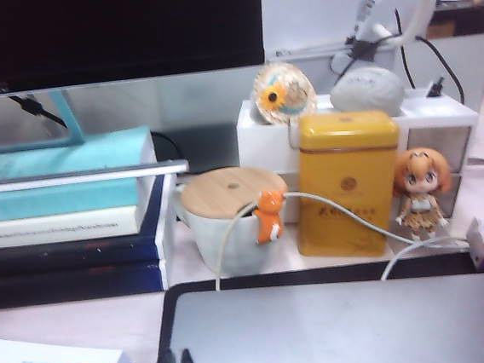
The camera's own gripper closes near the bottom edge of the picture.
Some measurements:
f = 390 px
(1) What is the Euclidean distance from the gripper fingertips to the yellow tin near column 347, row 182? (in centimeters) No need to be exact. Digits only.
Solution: 30
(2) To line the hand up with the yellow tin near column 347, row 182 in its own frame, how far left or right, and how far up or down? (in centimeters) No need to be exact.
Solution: right 12, down 9
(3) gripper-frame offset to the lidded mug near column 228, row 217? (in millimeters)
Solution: right 15, down 106, forward 221
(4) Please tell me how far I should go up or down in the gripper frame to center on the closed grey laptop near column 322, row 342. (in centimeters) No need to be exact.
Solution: down 14
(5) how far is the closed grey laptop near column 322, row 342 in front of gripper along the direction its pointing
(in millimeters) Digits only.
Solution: 117
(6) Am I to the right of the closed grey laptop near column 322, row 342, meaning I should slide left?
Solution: no
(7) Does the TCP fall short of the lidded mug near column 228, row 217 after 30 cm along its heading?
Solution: no
